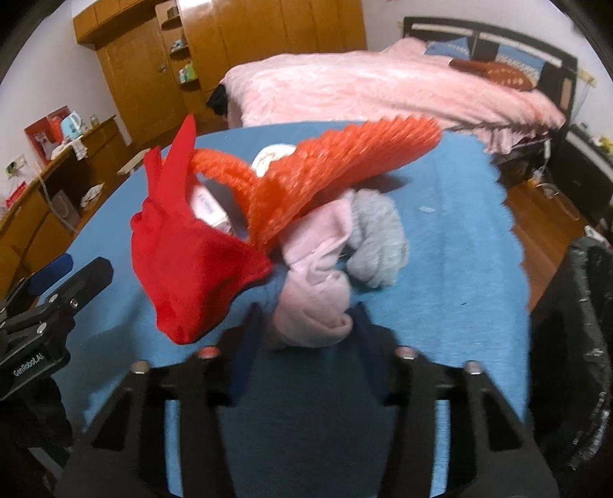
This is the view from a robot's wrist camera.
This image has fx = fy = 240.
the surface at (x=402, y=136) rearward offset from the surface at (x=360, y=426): 2.7 centimeters
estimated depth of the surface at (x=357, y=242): 12.2 centimeters
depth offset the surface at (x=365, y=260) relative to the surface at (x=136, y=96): -189.9 centimeters
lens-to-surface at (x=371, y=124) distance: 10.4 centimeters
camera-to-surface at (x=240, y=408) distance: 10.0 centimeters
